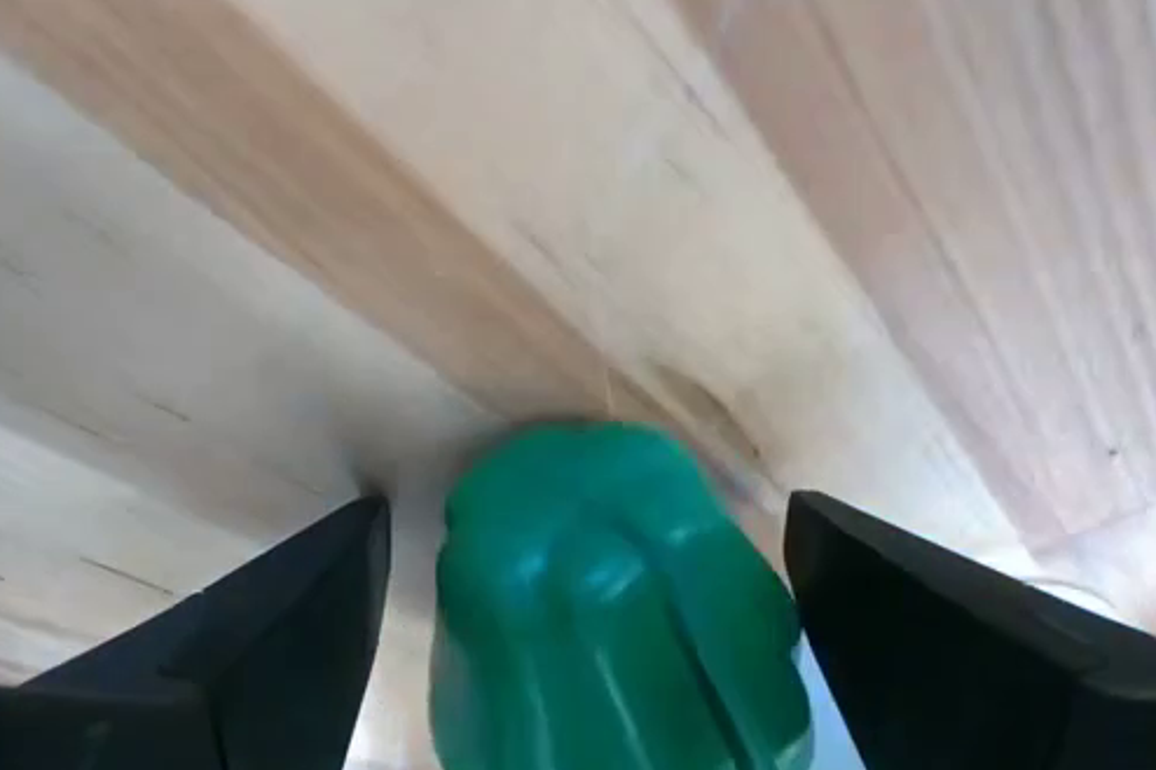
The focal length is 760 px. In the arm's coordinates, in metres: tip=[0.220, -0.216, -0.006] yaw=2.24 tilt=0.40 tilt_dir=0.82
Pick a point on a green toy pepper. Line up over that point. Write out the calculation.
Green toy pepper: at (621, 696)
Spot straight below the gripper: (598, 525)
Gap right in the picture ~ -0.001 m
Gap up in the picture ~ 0.005 m, ignoring height (the point only appears below the landing spot because of the viewpoint)
Picture right, in the arm's axes = (cos(yaw), sin(yaw)) = (cos(2.24), sin(2.24)) = (-0.620, 0.784)
Picture up, in the arm's axes = (-sin(yaw), cos(yaw)) = (-0.784, -0.620)
Move = gap right * picture right + gap up * picture up = -0.001 * (-0.620, 0.784) + 0.005 * (-0.784, -0.620) = (-0.003, -0.004) m
Goal = tip + move = (0.220, -0.216) + (-0.003, -0.004) = (0.217, -0.220) m
Distance to move = sqrt((-0.003)**2 + (-0.004)**2) = 0.005 m
Lined up before moving (within 0.02 m)? 0.005 < 0.02, so yes
